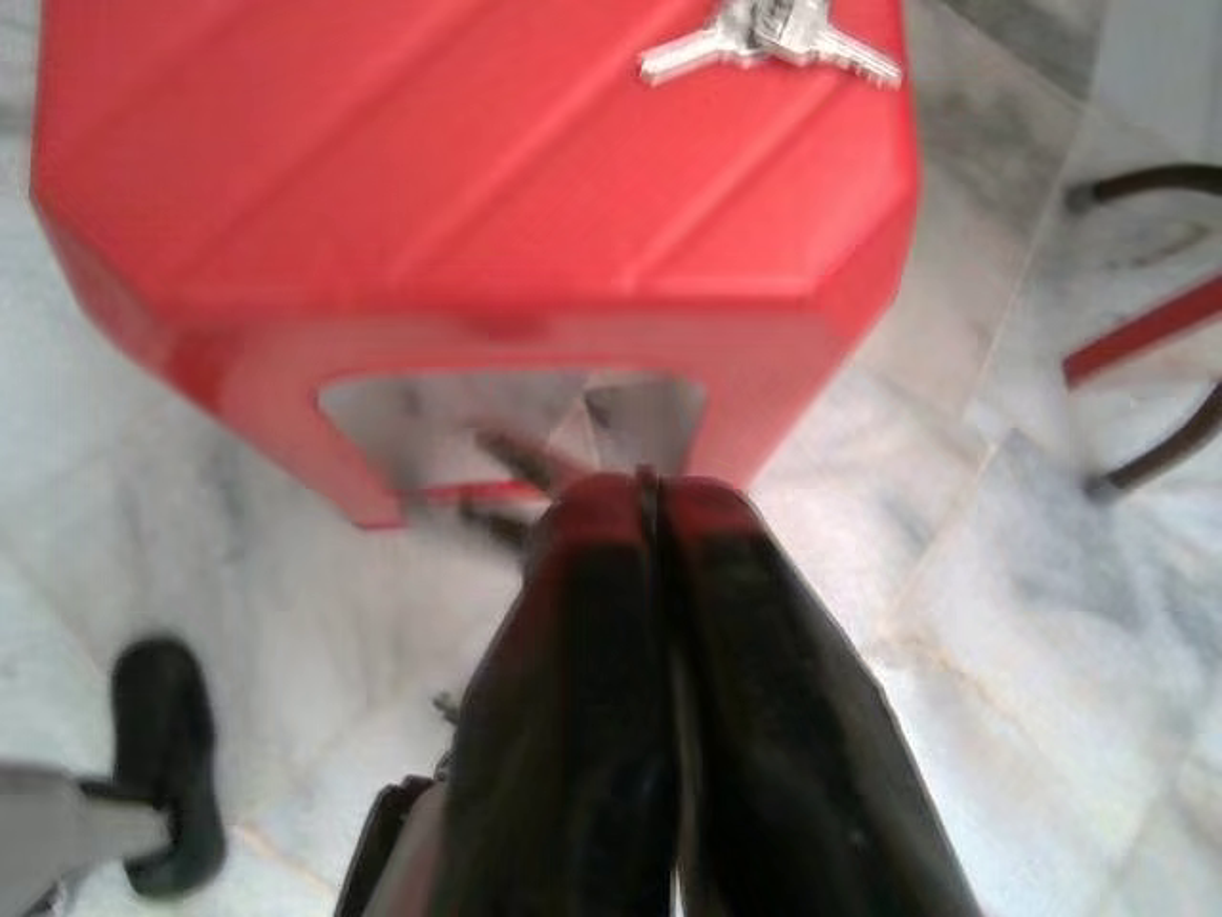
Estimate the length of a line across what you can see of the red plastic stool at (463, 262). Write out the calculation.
Real size ≈ 25.4 cm
Edge pixels: (63, 262), (902, 262)
Size in the image = 902 - 63 = 839 px
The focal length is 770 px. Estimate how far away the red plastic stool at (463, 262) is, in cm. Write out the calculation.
Distance from the camera = focal length × real size / size in the image = 770 × 25.4 / 839 = 23.3 cm
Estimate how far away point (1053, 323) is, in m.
0.696
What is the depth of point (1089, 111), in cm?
72.8
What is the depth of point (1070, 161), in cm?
71.9
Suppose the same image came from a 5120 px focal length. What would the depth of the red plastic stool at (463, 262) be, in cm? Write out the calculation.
Distance from the camera = focal length × real size / size in the image = 5120 × 25.4 / 839 = 155.0 cm
